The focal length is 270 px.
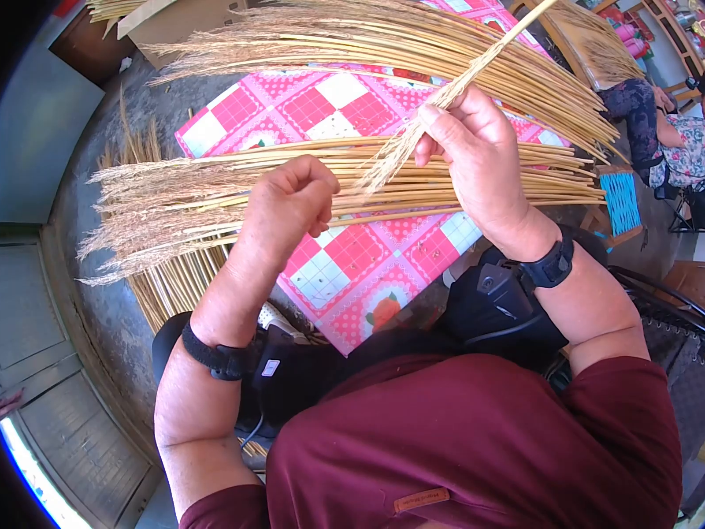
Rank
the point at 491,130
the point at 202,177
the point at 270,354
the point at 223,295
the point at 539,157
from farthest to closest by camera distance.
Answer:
the point at 539,157 → the point at 202,177 → the point at 270,354 → the point at 223,295 → the point at 491,130

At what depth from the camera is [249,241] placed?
0.648ft

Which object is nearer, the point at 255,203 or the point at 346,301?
the point at 255,203

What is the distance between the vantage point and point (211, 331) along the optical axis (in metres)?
0.200

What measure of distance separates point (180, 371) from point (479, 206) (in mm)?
289

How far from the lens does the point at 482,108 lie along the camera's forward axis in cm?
15.4

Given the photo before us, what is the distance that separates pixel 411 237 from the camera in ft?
1.249

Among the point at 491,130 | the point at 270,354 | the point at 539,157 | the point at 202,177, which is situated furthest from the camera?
the point at 539,157

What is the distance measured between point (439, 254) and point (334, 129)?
0.800ft

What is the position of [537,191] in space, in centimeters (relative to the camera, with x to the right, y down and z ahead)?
(32.9, -13.4, 39.2)

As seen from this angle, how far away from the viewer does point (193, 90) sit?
62.9 cm

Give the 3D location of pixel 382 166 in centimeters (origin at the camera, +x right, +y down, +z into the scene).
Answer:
(2.3, -7.8, 20.7)

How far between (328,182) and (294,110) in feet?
0.697

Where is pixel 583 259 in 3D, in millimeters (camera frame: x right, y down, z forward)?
(215, -5, 186)

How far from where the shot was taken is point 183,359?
20.0 cm

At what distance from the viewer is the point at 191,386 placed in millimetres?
199

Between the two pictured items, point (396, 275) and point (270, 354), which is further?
point (396, 275)

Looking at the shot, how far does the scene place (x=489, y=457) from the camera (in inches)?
5.59

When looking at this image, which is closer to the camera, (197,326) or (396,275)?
(197,326)

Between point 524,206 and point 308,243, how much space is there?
0.901 feet

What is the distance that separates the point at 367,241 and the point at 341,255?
0.041m

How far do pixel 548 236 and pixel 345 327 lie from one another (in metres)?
0.286

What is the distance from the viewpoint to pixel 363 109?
36.3cm
